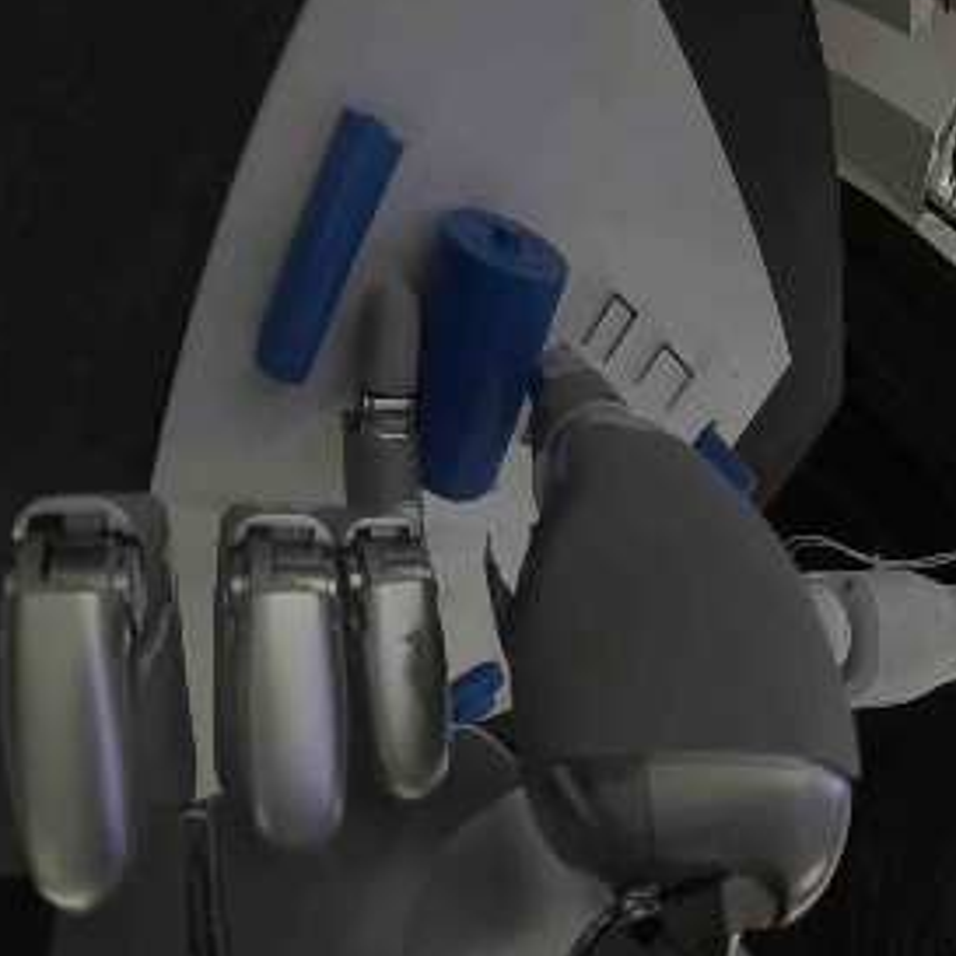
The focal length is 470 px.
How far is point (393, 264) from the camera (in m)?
0.12
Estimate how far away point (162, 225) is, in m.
0.09
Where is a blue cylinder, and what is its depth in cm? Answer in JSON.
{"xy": [495, 288], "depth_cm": 10.3}
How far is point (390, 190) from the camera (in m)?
0.11
